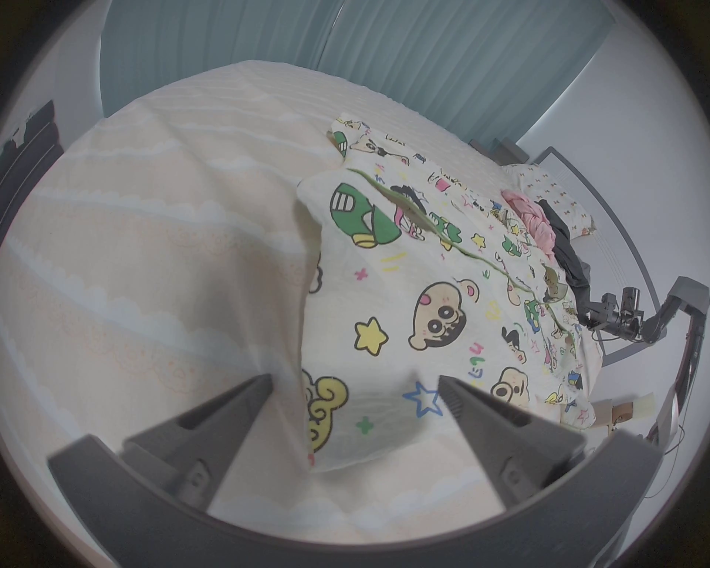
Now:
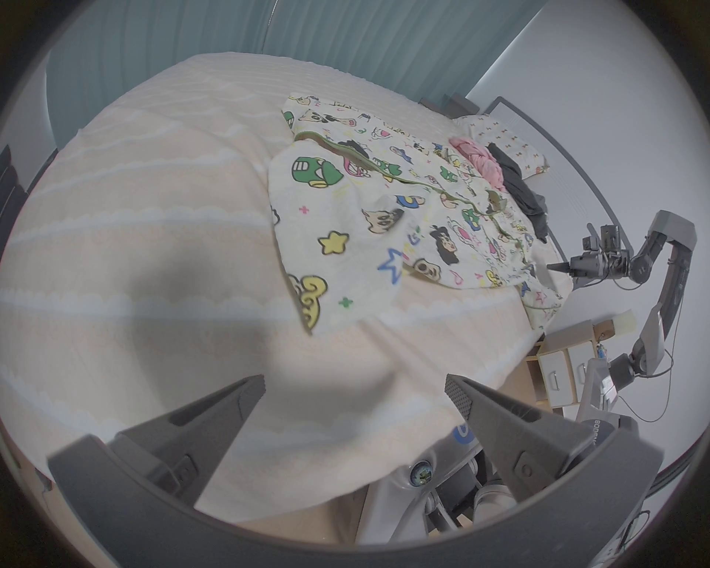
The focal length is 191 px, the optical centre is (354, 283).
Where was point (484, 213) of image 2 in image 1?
[541, 302]
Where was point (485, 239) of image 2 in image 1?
[543, 344]
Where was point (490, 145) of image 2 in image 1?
[542, 202]
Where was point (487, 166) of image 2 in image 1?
[541, 231]
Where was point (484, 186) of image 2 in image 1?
[540, 258]
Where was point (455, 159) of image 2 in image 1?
[514, 224]
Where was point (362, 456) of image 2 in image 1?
out of view
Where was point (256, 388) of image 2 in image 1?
on the gripper
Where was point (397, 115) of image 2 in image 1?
[451, 158]
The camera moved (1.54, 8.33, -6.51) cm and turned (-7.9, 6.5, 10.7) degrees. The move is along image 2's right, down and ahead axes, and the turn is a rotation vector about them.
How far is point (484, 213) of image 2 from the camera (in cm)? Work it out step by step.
Match in image 1: (541, 302)
Lens distortion: too large to triangulate
Depth ≈ 34.4 cm
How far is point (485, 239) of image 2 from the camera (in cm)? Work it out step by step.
Match in image 1: (543, 344)
Lens distortion: too large to triangulate
Depth ≈ 28.9 cm
